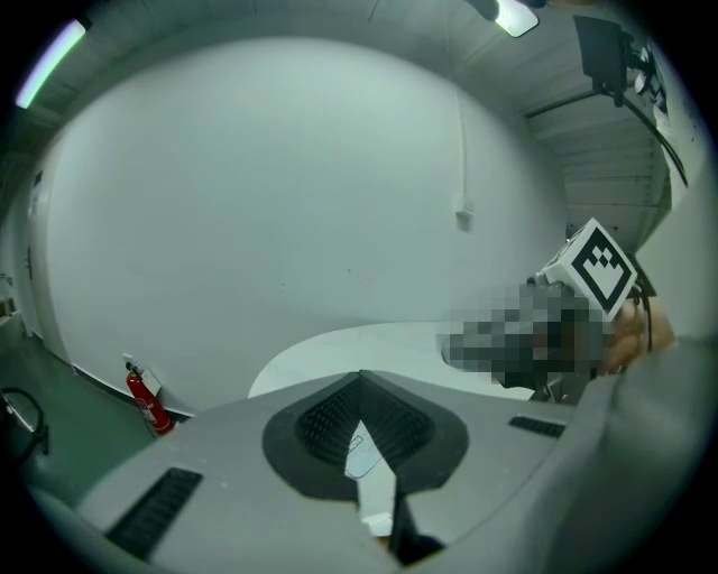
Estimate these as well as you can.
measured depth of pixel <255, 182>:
49.6 cm
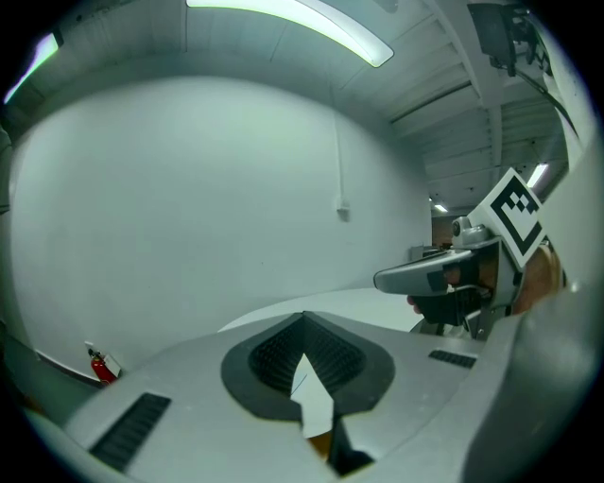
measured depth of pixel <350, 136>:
101.9 cm
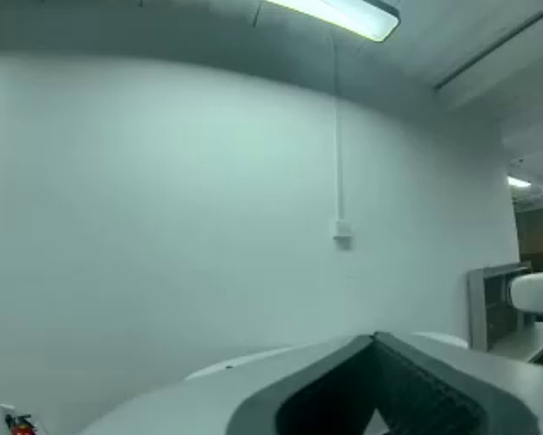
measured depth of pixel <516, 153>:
250.1 cm
